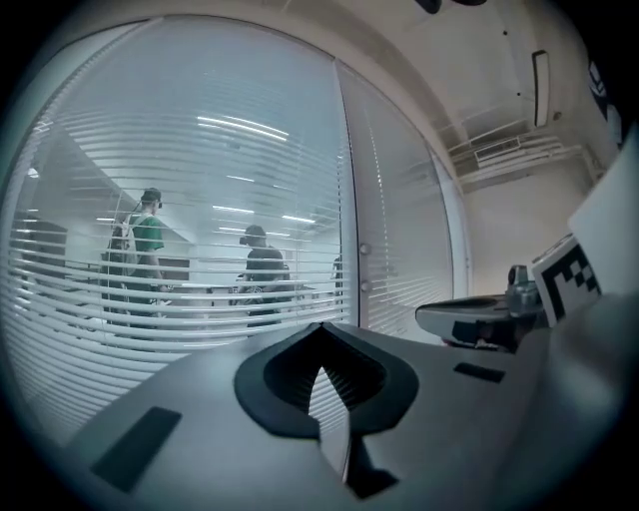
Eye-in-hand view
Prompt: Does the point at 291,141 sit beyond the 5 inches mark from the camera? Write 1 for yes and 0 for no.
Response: 1

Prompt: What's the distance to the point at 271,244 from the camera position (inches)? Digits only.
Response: 10.5

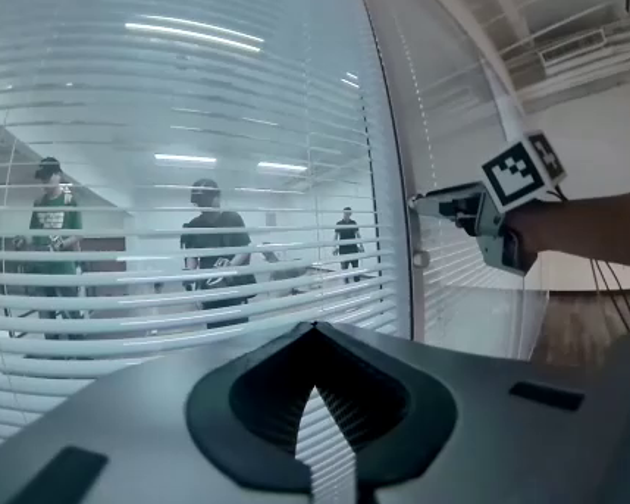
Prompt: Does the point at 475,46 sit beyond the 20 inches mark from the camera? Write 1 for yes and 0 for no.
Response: 1

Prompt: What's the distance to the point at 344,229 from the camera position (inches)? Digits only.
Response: 11.1

